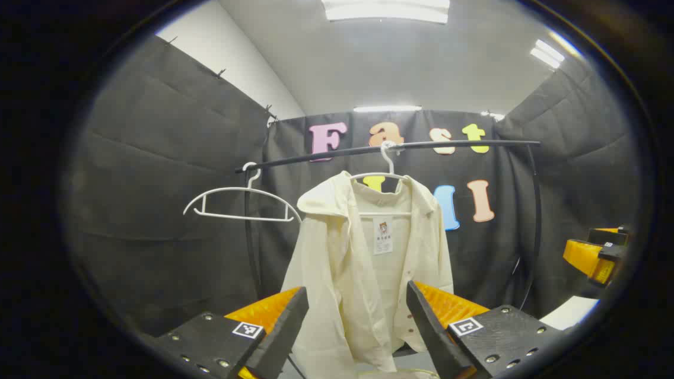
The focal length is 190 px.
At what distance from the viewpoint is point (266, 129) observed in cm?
142.7

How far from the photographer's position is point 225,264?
2.697ft

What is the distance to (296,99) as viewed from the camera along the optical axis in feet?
8.367

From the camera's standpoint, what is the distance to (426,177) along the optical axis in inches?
42.13

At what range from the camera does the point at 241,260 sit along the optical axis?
0.932m

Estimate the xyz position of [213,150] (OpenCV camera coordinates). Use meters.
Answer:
(-0.707, -0.252, 0.890)

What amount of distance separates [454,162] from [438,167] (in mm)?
123

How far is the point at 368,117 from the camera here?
4.351ft

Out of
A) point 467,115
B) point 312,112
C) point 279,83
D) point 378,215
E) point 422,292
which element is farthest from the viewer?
point 312,112

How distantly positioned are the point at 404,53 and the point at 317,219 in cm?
234.0

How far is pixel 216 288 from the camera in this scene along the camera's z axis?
711mm

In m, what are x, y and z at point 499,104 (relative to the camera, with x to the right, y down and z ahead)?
(2.301, -1.433, 1.697)

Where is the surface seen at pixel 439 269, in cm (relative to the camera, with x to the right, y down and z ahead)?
(28.0, 25.2, 42.4)

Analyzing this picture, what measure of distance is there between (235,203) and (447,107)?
2970mm

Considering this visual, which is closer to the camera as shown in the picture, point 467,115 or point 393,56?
point 467,115

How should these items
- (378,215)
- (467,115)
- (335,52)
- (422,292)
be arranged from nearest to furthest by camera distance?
(422,292) → (378,215) → (467,115) → (335,52)

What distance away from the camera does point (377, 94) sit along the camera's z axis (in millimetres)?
2340

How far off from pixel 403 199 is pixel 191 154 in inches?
38.66

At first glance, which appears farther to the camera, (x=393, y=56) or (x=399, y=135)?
(x=393, y=56)

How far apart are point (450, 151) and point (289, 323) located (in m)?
1.298

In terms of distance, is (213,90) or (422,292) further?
(213,90)

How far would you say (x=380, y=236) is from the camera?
1.326ft

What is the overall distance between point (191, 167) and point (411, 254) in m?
1.017
